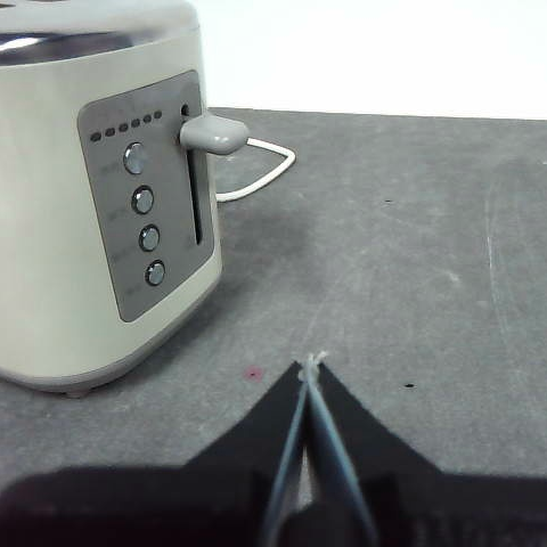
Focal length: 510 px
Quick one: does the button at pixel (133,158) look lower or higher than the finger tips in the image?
Higher
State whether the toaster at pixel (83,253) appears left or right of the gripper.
Left
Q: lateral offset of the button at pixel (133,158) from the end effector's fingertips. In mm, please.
83 mm left
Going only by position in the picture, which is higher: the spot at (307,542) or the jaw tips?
The jaw tips
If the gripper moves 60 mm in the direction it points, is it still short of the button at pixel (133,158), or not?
Yes
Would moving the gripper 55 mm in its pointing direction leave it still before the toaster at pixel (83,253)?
Yes
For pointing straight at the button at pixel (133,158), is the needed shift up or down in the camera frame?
Up
